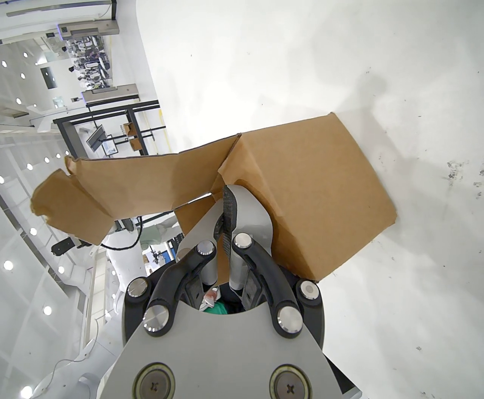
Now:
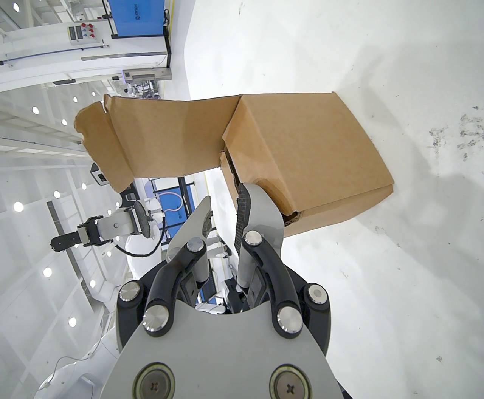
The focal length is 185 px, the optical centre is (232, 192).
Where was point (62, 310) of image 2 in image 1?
[33, 300]
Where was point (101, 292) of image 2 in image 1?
[73, 276]
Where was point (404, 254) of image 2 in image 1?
[398, 267]
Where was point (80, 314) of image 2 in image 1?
[54, 302]
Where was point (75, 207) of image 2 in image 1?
[24, 191]
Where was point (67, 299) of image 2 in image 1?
[37, 289]
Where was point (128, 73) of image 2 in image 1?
[65, 28]
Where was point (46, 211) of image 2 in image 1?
out of view
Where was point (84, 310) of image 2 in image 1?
[58, 297]
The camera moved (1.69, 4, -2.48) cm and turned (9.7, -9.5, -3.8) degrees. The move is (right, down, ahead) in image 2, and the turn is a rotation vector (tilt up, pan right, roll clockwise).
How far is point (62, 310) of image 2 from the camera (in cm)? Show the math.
Same point in image 1: (33, 300)
Lens distortion: too large to triangulate
Estimated depth ≈ 332.3 cm
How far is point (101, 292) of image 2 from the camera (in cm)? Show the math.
Same point in image 1: (73, 276)
Lens distortion: too large to triangulate
Estimated depth ≈ 419.3 cm
